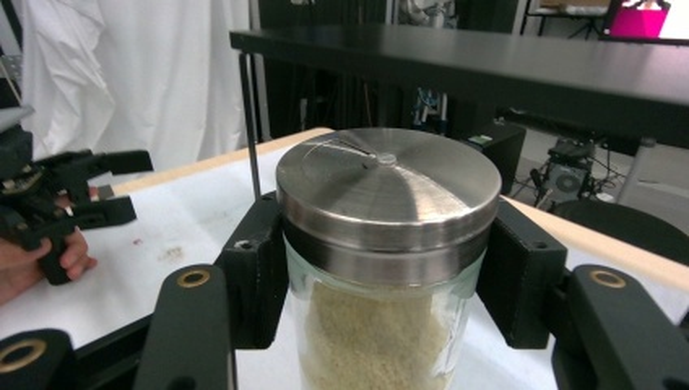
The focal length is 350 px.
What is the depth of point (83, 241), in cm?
34.5
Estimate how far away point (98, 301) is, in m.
0.324
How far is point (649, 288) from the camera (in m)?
0.342
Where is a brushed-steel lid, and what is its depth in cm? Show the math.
Location: (389, 190)
Opposite edges: (283, 207), (496, 207)
Size in pixels = 496 - 283 = 213 px
Real size ~ 4.3 cm
Distance = focal length * real size / size in pixels = 350 * 4.3 / 213 = 7.1 cm
